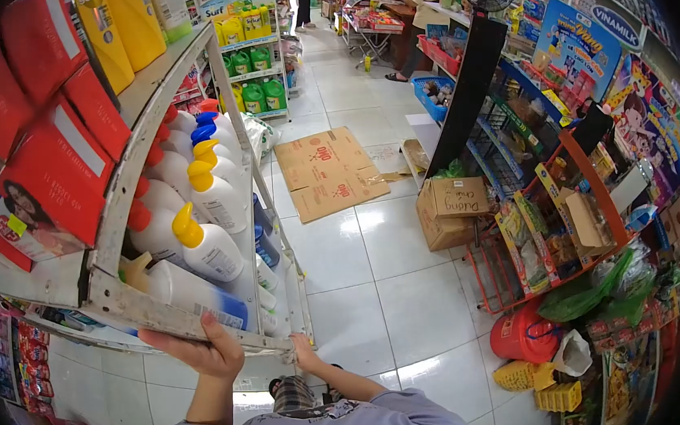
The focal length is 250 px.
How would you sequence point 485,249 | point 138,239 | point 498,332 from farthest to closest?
point 485,249 > point 498,332 > point 138,239

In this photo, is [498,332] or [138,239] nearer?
[138,239]

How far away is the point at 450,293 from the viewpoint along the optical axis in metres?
1.243

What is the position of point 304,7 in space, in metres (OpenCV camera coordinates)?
(-0.553, -3.459, 3.118)

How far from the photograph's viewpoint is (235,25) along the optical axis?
134.0cm

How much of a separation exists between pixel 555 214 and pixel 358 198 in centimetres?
118.4

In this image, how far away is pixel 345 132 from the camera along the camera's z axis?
6.274 feet

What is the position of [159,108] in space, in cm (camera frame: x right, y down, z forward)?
(-14.6, -8.4, 15.0)

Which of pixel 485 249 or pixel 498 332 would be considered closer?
pixel 498 332

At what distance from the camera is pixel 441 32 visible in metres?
0.956

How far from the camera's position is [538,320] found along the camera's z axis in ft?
2.565

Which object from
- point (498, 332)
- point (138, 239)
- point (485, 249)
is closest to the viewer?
point (138, 239)

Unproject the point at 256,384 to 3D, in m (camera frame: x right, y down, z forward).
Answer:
(-0.416, 0.883, 0.996)

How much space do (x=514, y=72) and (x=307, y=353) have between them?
149.7 centimetres

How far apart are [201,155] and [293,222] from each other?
4.019ft

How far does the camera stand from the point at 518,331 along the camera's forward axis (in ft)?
2.832

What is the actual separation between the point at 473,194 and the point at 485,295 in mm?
584

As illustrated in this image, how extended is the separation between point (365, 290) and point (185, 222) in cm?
116.2

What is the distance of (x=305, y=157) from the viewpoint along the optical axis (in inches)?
68.30

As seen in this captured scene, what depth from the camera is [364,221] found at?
154.1 centimetres

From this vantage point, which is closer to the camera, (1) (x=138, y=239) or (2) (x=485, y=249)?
(1) (x=138, y=239)

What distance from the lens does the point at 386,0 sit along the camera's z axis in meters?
2.155

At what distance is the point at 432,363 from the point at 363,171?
1275 mm
